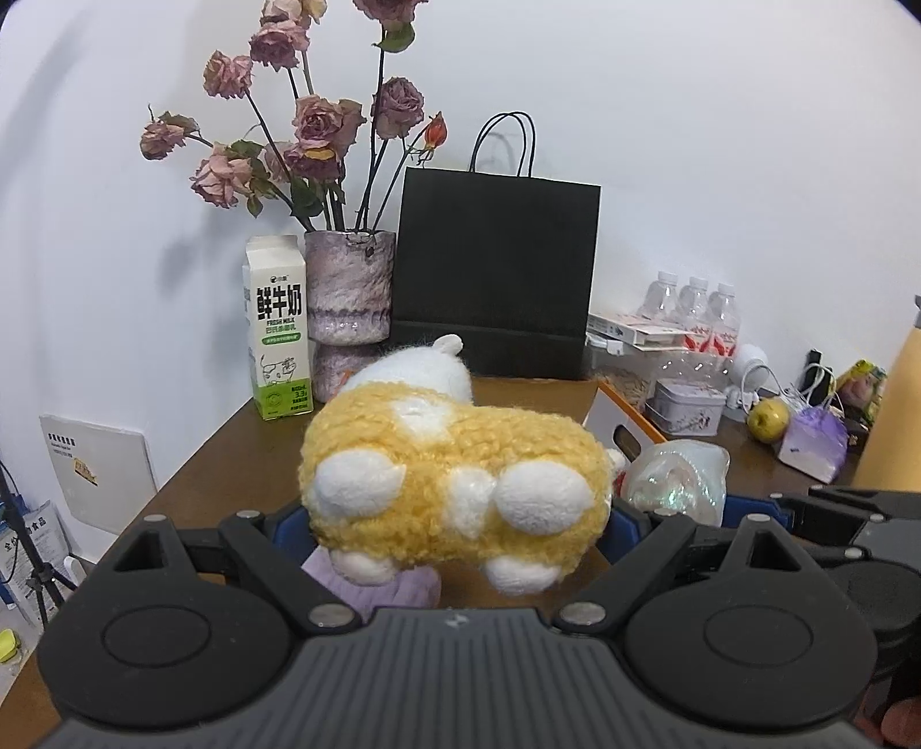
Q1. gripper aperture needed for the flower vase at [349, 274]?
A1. 110 millimeters

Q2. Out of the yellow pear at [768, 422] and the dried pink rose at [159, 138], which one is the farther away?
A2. the yellow pear

